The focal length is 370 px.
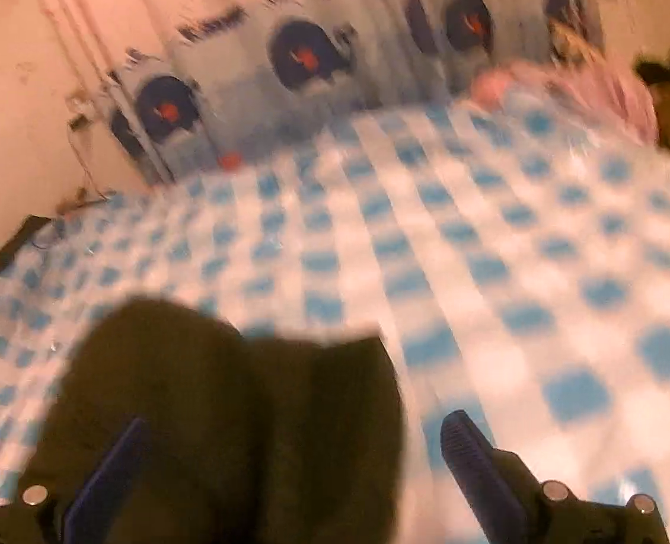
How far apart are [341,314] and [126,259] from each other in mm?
663

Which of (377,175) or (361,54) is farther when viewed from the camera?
(361,54)

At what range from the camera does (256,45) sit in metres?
0.88

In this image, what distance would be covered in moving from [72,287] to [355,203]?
747 mm

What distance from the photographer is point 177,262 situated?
0.74 m

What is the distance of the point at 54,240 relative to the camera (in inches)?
34.50

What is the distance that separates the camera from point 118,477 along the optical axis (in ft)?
0.24

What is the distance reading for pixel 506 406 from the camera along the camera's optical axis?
26.8 cm

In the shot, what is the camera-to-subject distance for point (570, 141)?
574mm

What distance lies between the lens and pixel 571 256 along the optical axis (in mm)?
397

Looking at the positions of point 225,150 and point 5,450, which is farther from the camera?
point 225,150

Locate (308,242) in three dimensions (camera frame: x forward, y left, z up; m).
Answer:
(0.602, 0.044, 0.049)

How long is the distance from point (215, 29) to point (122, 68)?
0.32m

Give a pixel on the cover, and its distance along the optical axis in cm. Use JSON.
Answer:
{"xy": [530, 276], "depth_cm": 39.7}

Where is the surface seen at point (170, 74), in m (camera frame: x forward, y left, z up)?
(0.913, 0.472, 0.620)

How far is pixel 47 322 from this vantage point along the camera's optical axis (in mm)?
701

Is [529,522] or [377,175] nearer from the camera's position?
[529,522]

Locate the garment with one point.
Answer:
[234, 430]

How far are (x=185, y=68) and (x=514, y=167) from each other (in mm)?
910
